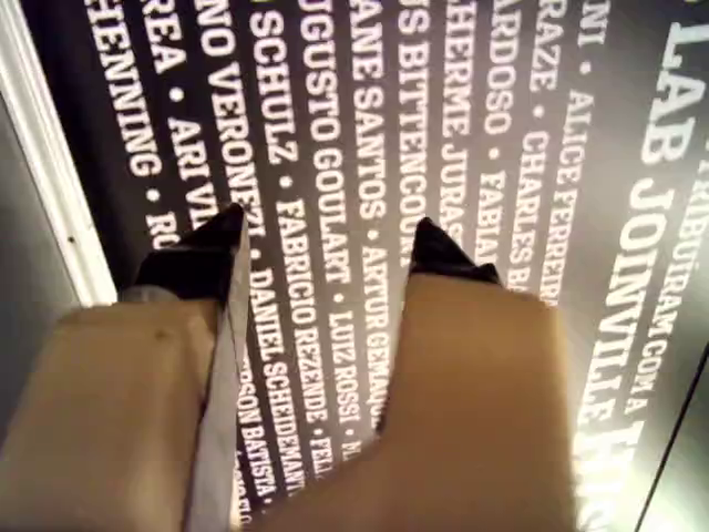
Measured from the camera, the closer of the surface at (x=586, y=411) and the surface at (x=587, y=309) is the surface at (x=587, y=309).
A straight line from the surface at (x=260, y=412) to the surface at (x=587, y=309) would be 44.5 cm long.
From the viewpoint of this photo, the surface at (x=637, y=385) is 85.3 cm away.
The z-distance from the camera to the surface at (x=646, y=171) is 64.3 cm.
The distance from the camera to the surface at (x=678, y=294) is 76.0 cm.
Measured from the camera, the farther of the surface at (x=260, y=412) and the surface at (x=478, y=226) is the surface at (x=260, y=412).
